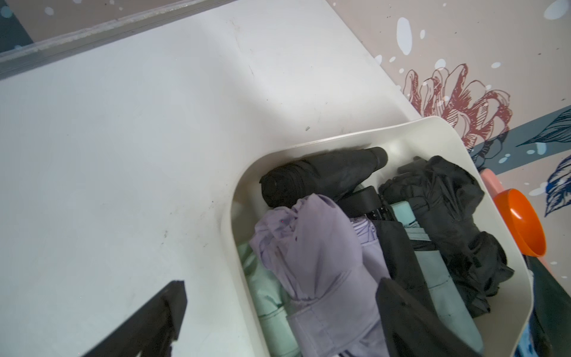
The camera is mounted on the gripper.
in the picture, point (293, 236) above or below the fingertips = above
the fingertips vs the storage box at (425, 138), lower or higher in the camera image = lower
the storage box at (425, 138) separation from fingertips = 0.344 metres
